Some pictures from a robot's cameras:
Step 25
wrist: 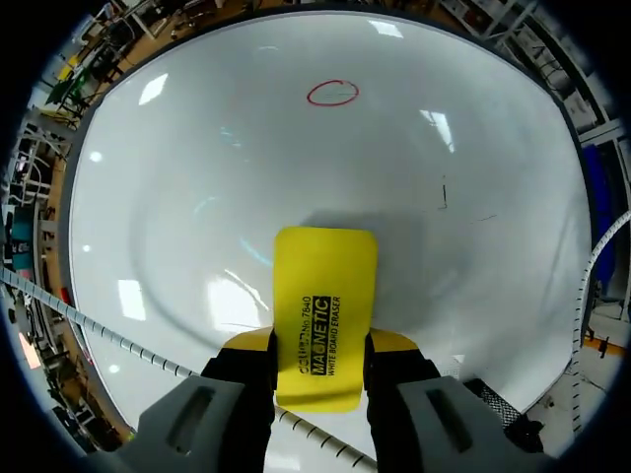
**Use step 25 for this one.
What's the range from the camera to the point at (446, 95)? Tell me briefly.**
Estimated at 123 millimetres.

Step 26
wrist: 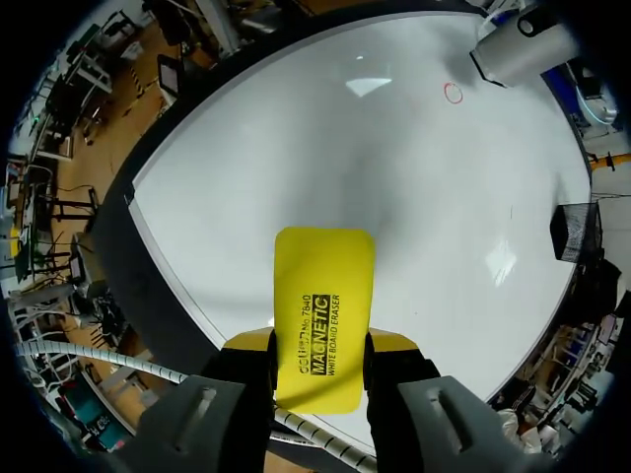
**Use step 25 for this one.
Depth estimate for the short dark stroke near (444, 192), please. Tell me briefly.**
122 millimetres or so.

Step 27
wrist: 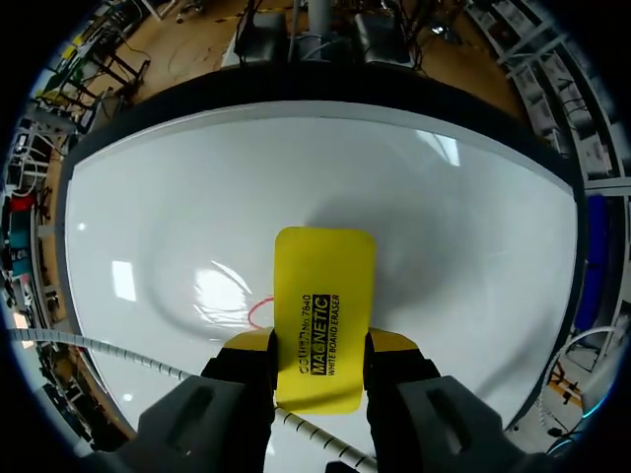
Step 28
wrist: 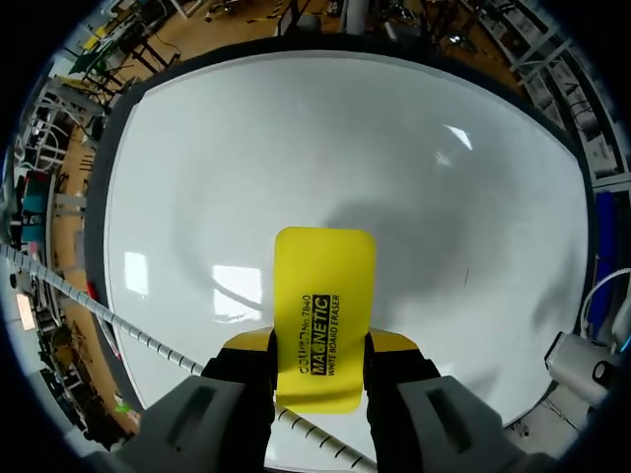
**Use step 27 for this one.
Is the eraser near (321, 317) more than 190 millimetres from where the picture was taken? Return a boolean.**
False

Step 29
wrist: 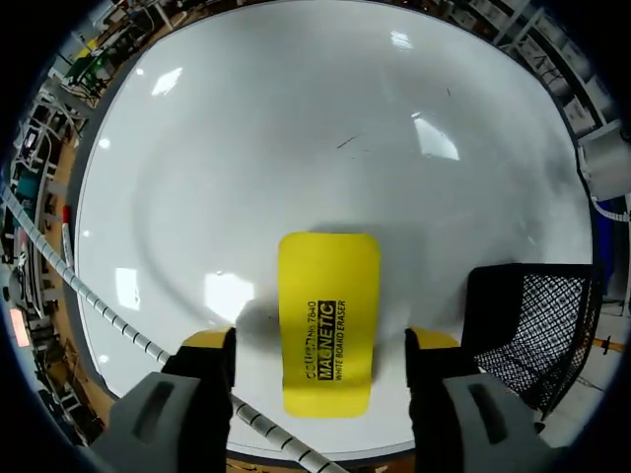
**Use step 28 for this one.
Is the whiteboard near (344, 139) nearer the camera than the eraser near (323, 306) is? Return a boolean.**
False

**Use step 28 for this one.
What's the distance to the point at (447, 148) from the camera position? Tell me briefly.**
About 158 millimetres.

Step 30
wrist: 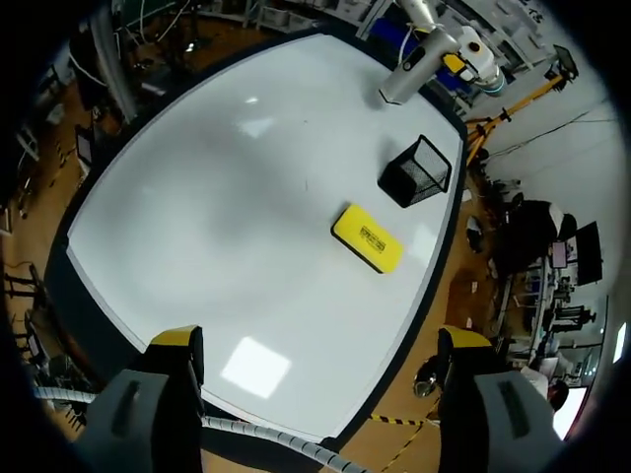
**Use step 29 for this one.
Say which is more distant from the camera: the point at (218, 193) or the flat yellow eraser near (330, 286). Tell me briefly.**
The point at (218, 193) is more distant.

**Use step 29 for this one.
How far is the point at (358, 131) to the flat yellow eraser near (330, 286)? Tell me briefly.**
Approximately 105 millimetres.

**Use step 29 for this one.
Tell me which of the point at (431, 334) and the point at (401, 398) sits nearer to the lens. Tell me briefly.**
The point at (431, 334) is closest.

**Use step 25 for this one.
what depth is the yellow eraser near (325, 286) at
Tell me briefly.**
Estimated at 88 millimetres.

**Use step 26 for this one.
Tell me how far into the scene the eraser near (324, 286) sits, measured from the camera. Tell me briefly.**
91 millimetres or so.

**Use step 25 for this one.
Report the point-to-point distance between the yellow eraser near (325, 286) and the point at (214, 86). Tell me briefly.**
Around 184 millimetres.

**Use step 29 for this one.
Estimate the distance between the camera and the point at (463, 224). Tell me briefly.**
Roughly 124 millimetres.

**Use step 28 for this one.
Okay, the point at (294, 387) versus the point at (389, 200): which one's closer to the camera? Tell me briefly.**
I'd say the point at (294, 387).

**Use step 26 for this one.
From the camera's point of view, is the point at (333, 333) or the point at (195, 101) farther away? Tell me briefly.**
The point at (195, 101), I'd say.

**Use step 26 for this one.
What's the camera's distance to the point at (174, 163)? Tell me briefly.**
The camera is 167 millimetres from the point at (174, 163).

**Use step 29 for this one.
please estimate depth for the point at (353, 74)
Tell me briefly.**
Close to 133 millimetres.

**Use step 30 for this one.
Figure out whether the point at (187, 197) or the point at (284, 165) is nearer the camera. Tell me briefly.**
It's the point at (187, 197).

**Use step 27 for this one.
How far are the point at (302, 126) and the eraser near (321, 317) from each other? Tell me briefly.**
It's about 127 millimetres.

